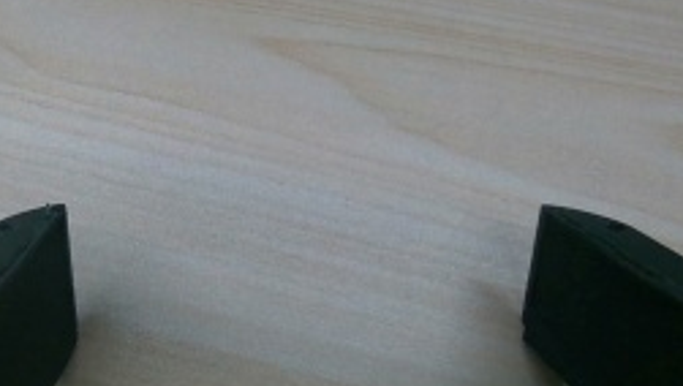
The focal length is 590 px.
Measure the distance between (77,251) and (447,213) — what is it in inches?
2.79

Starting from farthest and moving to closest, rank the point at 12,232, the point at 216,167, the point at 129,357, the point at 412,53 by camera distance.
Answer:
the point at 412,53, the point at 216,167, the point at 129,357, the point at 12,232

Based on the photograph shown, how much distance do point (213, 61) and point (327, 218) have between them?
0.149 feet

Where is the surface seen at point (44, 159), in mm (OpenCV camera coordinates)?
(-60, -7, 112)

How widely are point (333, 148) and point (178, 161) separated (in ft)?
0.10

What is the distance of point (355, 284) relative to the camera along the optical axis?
0.11m

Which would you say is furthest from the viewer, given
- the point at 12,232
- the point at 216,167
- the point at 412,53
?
the point at 412,53

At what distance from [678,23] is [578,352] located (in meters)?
0.10

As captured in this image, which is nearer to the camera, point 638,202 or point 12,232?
point 12,232

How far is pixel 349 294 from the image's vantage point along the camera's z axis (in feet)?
0.35

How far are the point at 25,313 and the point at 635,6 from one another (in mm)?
149

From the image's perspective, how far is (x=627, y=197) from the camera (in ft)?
0.41

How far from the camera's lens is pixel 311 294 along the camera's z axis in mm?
107

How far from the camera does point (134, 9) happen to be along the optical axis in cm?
13.4

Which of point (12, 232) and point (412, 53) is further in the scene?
point (412, 53)

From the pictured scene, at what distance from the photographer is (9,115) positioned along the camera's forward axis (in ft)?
0.38

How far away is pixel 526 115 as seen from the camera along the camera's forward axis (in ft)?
0.43

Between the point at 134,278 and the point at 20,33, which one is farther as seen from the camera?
the point at 20,33

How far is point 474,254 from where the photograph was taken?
0.12 meters

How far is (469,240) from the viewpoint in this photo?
0.12 m

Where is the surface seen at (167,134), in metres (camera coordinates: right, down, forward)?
(-0.036, -0.012, 0.119)

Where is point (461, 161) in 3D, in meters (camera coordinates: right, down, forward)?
(0.024, -0.006, 0.125)
